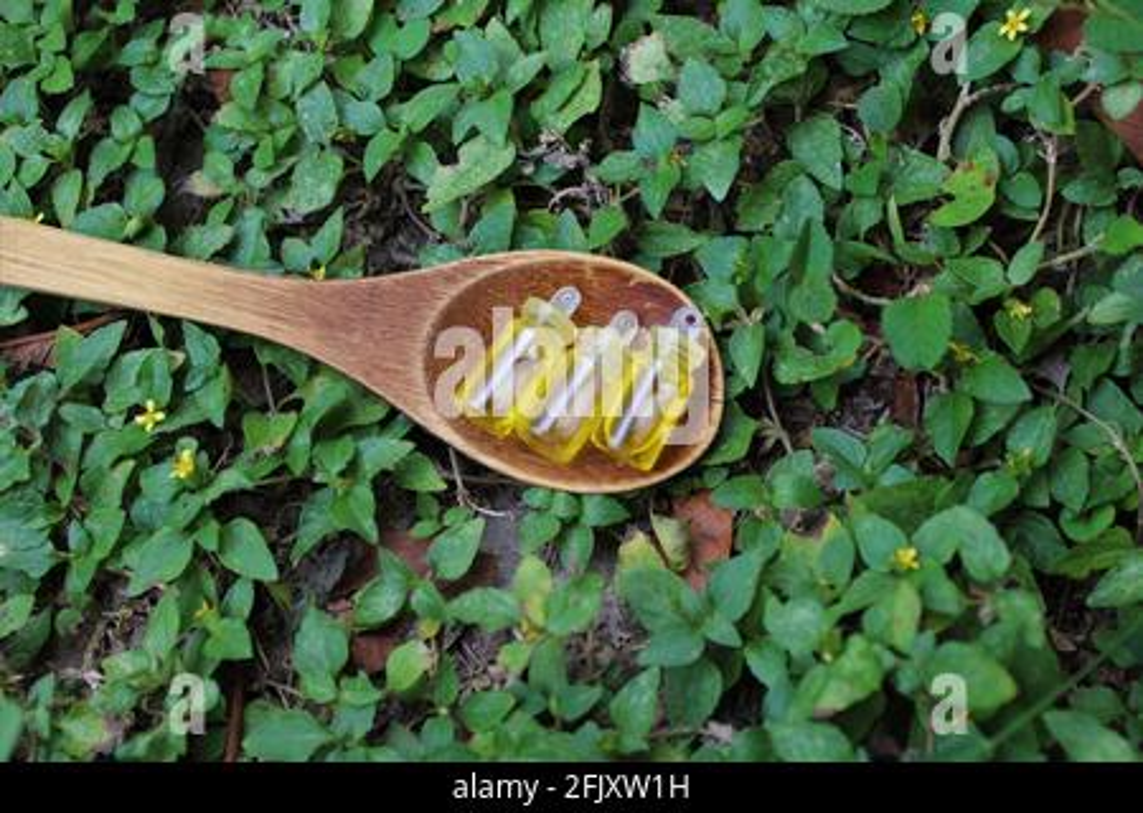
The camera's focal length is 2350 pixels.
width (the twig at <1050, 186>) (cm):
0.2
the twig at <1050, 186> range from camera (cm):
60.4
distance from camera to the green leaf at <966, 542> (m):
0.545
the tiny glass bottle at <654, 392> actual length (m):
0.043
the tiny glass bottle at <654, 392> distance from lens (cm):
59.5
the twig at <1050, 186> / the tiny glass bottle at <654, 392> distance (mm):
116
